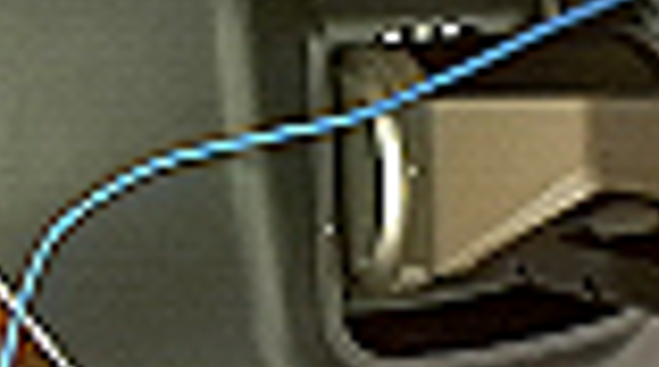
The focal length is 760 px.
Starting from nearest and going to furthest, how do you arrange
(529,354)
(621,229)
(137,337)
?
(621,229) → (137,337) → (529,354)

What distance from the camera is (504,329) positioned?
43.7cm

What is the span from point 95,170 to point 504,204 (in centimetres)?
20.5

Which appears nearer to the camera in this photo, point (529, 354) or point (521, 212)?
point (521, 212)

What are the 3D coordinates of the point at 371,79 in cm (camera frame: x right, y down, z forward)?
(1.9, -4.8, 34.9)

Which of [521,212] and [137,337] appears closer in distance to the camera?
[521,212]

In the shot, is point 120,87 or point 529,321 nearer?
point 120,87

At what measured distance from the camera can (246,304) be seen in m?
0.399

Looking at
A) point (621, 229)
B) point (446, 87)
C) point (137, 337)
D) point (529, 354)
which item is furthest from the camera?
point (529, 354)

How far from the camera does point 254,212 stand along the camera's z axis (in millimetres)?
394

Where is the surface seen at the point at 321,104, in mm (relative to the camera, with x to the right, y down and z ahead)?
(-5, -39, 369)

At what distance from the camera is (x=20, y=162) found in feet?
1.218

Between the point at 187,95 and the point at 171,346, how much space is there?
0.130 metres

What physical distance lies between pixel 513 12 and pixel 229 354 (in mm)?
285

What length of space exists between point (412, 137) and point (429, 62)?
0.148 ft

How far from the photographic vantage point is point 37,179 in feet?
1.223

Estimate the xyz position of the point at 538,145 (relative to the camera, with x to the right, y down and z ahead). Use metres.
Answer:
(0.074, -0.014, 0.277)

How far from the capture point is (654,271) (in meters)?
0.253

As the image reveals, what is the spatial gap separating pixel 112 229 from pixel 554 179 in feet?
0.710

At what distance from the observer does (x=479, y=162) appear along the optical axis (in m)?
0.302

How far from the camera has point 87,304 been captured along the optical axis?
37.5cm

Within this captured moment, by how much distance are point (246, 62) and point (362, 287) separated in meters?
0.135

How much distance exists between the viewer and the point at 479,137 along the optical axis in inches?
11.80
